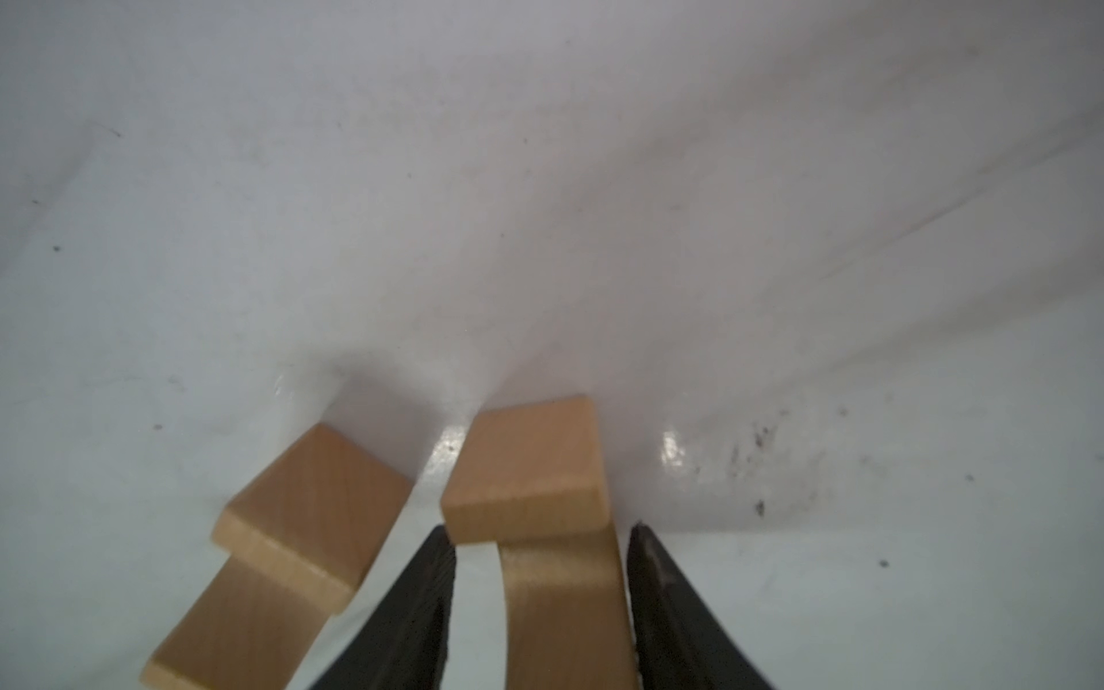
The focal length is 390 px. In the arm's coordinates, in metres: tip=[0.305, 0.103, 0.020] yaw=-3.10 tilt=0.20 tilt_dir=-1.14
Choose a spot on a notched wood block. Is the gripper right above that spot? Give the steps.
Notched wood block: at (239, 643)
Where the gripper would land: (533, 547)
Offset right in the picture ≈ -0.070 m
Offset up in the picture ≈ -0.020 m
Picture right, in the arm's axes = (cos(yaw), sin(yaw)) = (cos(-3.10), sin(-3.10)) = (-0.999, -0.042)
Picture up, in the arm's axes = (-sin(yaw), cos(yaw)) = (0.042, -0.999)
Move = offset right · picture right + offset up · picture up = -0.070 · (-0.999, -0.042) + (-0.020) · (0.042, -0.999) = (0.069, 0.023) m
Goal = tip + move = (0.305, 0.103) + (0.069, 0.023) = (0.374, 0.126) m
Distance to move = √(0.069² + 0.023²) = 0.073 m
Lined up (within 0.02 m)? 0.073 ≥ 0.02, so no
